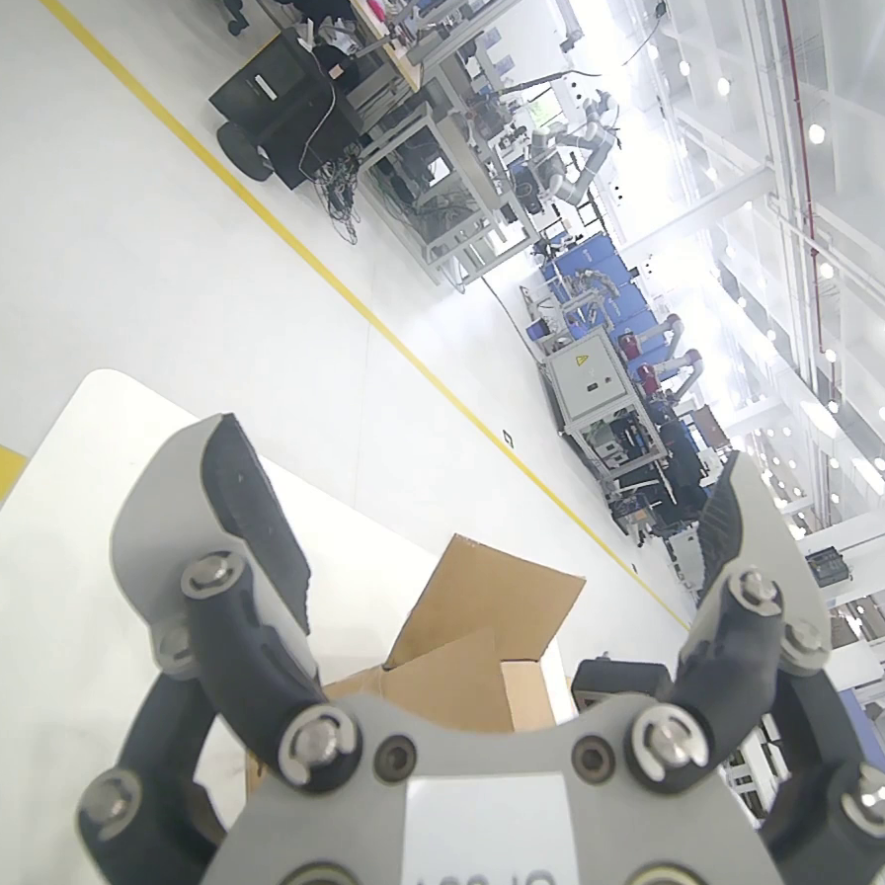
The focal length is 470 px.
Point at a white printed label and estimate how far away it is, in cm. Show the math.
Position in the image: (488, 881)
Edges: (402, 866), (576, 866)
Apparent size = 576 - 402 = 174 px
True size: about 1.9 cm
Distance from the camera = focal length * true size / apparent size = 470 * 1.9 / 174 = 5.1 cm
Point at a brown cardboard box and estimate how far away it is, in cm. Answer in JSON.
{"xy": [506, 620], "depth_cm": 49.5}
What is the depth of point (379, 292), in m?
2.637
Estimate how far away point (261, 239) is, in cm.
185.6
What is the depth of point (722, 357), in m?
7.363
